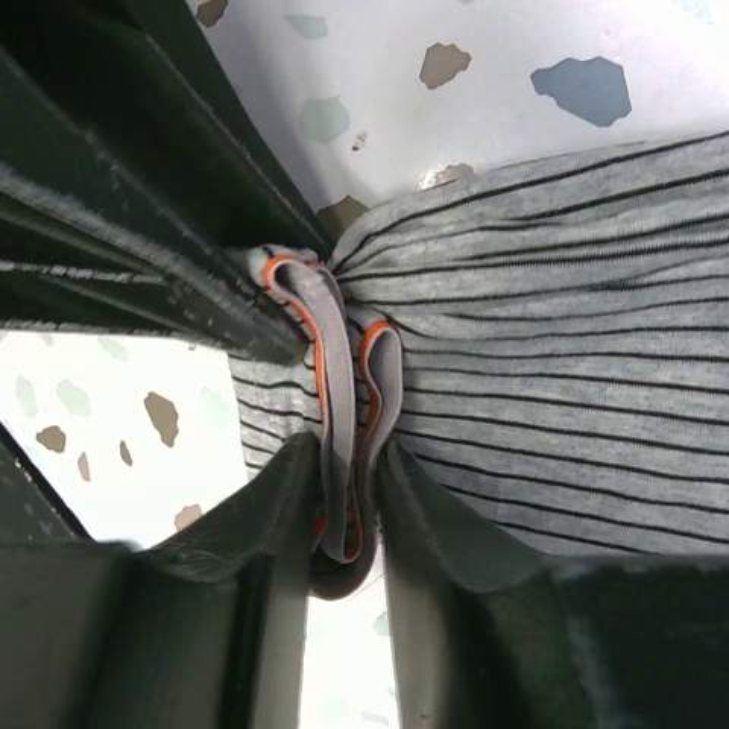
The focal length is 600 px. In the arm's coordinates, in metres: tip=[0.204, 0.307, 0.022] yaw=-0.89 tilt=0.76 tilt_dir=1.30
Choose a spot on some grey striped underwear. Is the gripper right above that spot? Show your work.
Grey striped underwear: pixel (605, 312)
Where the gripper would land: (346, 445)
Error right in the image ≈ 0.056 m
Error up in the image ≈ 0.037 m
Image right, in the arm's axes = (cos(yaw), sin(yaw)) = (cos(-0.89), sin(-0.89)) = (0.629, -0.777)
Image up, in the arm's axes = (-sin(yaw), cos(yaw)) = (0.777, 0.629)
Move = error right × image right + error up × image up = 0.056 × (0.629, -0.777) + 0.037 × (0.777, 0.629) = (0.064, -0.020) m
Goal = tip + move = (0.204, 0.307) + (0.064, -0.020) = (0.268, 0.287) m
Distance to move = √(0.064² + (-0.020)²) = 0.067 m
Lined up (within 0.02 m)? 0.067 ≥ 0.02, so no
